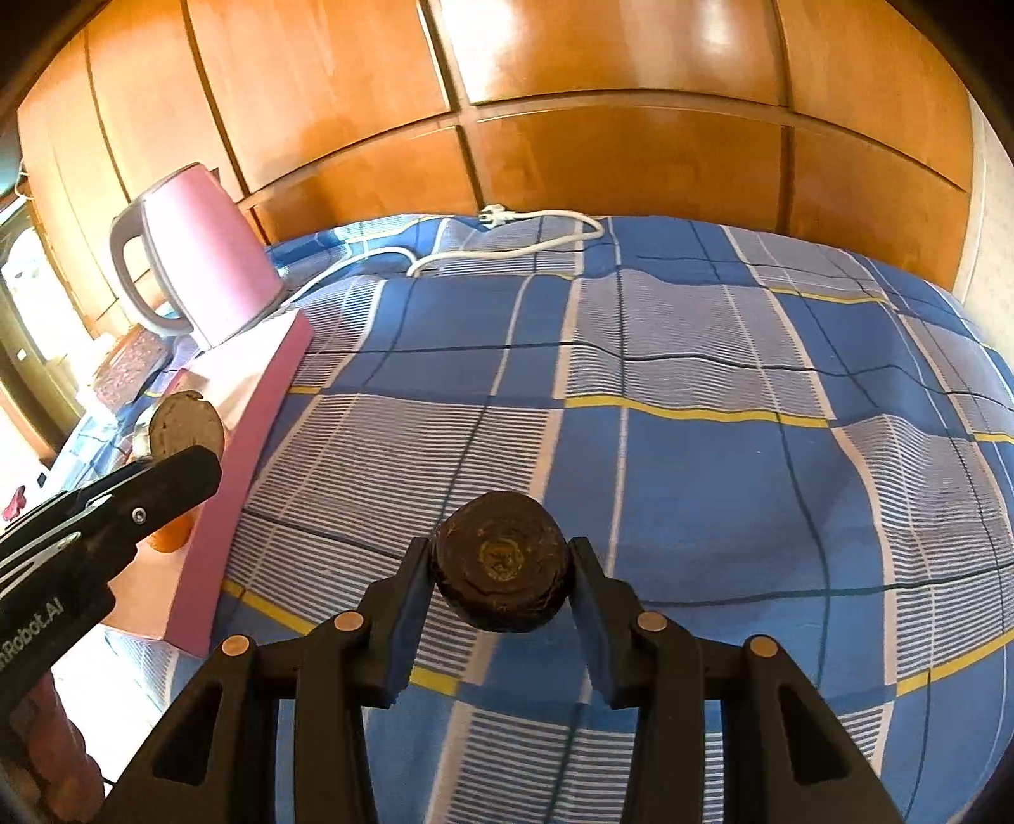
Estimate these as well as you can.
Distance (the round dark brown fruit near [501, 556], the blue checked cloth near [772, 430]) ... 16.2 centimetres
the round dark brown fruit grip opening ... 3.7 centimetres
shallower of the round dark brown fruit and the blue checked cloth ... The round dark brown fruit
